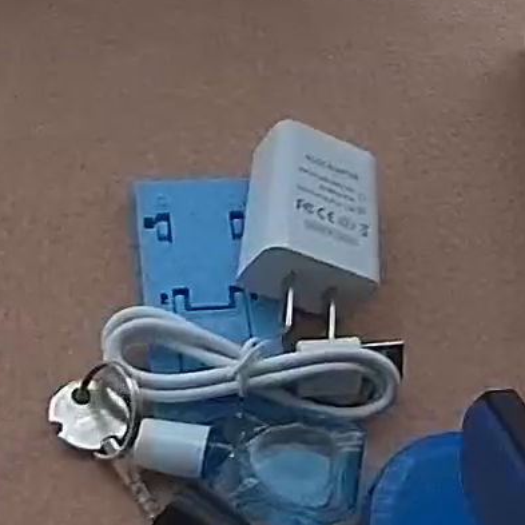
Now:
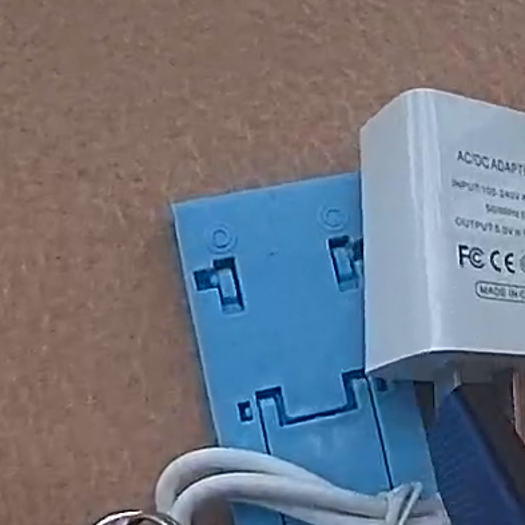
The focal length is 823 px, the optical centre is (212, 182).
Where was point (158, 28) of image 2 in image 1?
[140, 94]
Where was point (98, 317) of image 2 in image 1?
[79, 245]
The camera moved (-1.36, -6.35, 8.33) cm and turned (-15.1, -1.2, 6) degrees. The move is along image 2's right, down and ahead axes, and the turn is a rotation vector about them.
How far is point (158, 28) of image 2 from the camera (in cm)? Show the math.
Match in image 1: (140, 94)
Lens distortion: small
Corrected for the turn = (140, 94) rotated by (15.1, 1.2, -6) degrees = (132, -129)
Disparity in y = -129 - 28 = -157 px
Pixels from centre = -129 - 182 = -311 px
Depth = (focal length · move down - pixels from centre · move ahead) / disparity = (823 · (-6.35) - (-311) · 8.33) / (-157) = (-5226.05 - (-2590.63)) / (-157) = -2635.42 / (-157) = 16.8 cm
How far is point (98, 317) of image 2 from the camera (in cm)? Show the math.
Match in image 1: (79, 245)
Lens distortion: small
Corrected for the turn = (79, 245) rotated by (15.1, 1.2, -6) degrees = (91, 40)
Disparity in y = 40 - 317 = -277 px
Pixels from centre = 40 - 182 = -142 px
Depth = (focal length · move down - pixels from centre · move ahead) / disparity = (823 · (-6.35) - (-142) · 8.33) / (-277) = (-5226.05 - (-1182.86)) / (-277) = -4043.19 / (-277) = 14.6 cm
